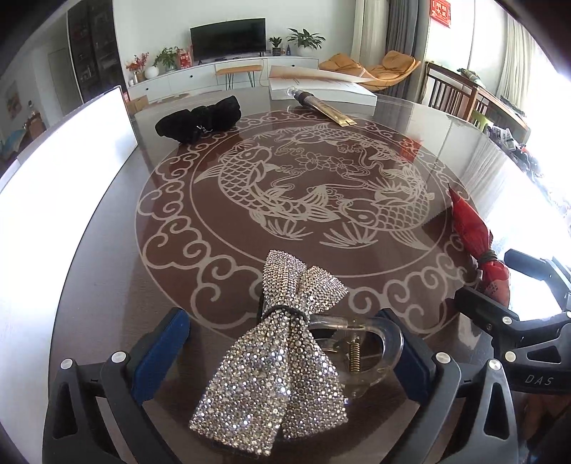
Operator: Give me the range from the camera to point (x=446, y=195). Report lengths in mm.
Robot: 187 mm.
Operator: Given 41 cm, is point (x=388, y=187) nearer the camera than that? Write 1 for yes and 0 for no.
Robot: 1
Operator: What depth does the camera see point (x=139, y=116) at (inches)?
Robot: 14.4 in.
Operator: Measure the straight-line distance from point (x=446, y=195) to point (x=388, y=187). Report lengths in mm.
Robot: 81 mm.
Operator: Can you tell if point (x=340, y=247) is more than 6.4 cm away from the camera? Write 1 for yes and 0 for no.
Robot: 1
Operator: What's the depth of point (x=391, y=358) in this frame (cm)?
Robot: 8.0 cm.
